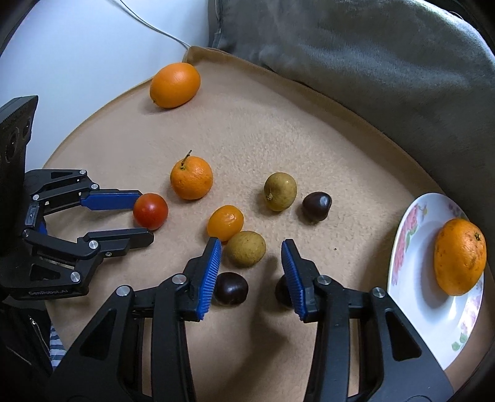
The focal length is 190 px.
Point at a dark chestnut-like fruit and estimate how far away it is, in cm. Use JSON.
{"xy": [317, 204], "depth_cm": 13.5}
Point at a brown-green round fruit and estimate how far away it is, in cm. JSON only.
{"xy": [246, 247], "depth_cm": 12.0}
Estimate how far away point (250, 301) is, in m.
0.12
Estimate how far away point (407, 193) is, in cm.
14.7
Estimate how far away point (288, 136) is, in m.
0.19
